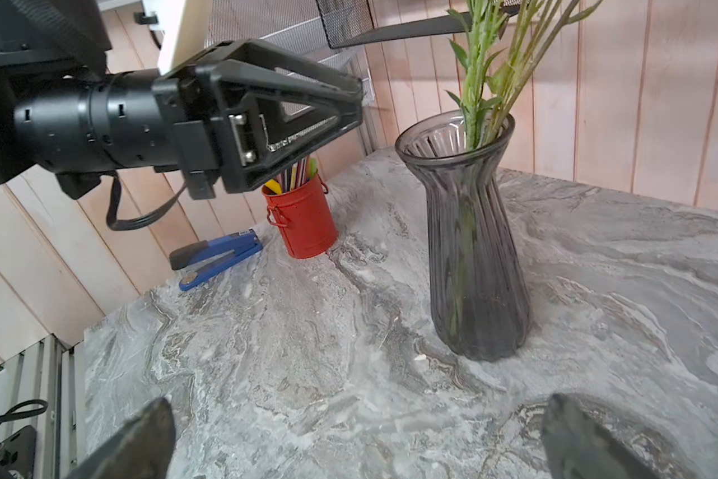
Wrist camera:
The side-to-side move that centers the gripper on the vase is 9.4 cm to the right.
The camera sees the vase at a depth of 31.1 cm.
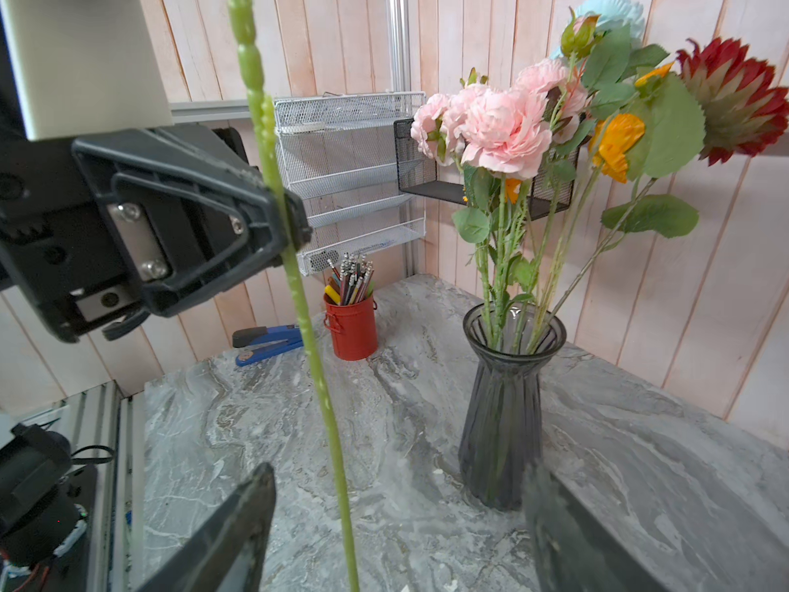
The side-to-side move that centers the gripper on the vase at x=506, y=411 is 10.7 cm to the right.
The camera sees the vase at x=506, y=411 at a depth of 34.3 cm.
